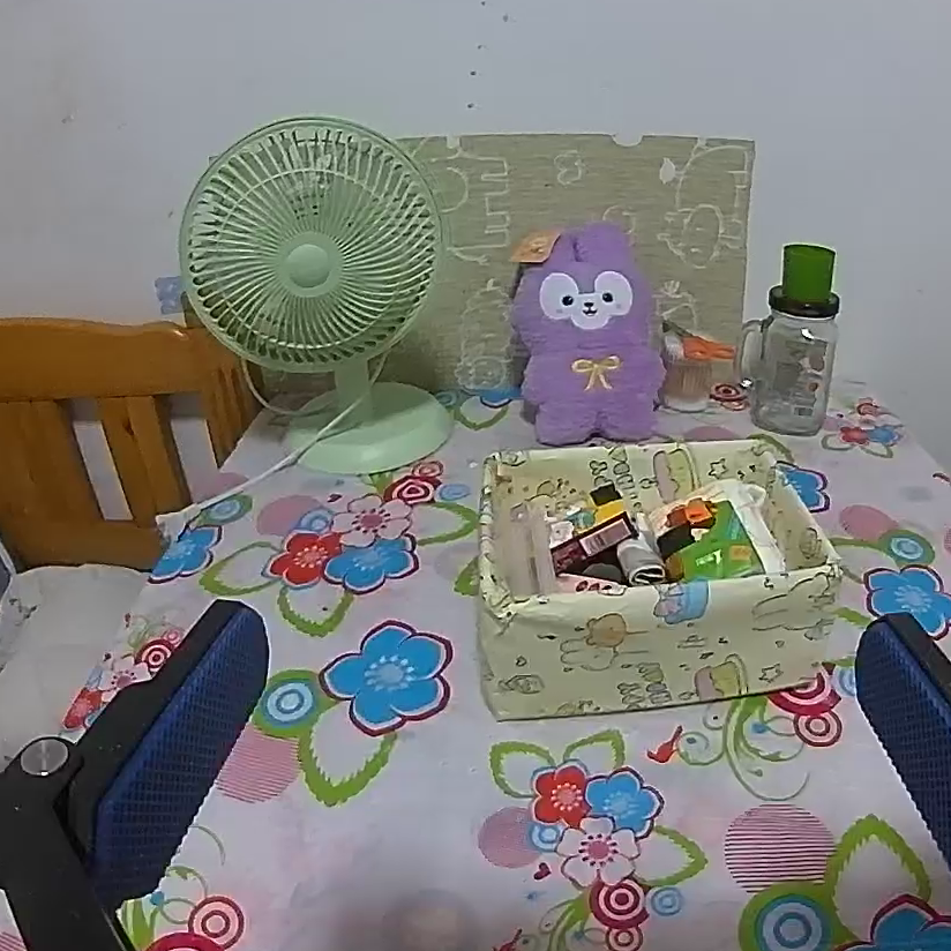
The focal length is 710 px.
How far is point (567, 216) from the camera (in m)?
0.75
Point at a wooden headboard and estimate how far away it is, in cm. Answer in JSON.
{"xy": [17, 417], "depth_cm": 76.3}
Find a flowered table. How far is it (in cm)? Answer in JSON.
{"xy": [433, 764], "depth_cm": 35.9}
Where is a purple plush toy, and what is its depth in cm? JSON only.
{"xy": [586, 345], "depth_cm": 67.9}
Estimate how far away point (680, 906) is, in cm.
27.5
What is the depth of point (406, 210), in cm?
53.9
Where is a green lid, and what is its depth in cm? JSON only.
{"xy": [808, 272], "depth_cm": 65.0}
